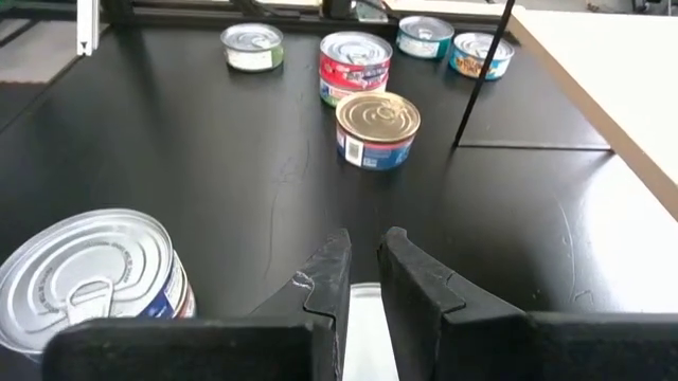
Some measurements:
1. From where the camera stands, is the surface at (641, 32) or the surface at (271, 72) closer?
the surface at (641, 32)
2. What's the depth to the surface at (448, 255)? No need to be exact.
30 cm
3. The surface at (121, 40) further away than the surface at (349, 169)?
yes
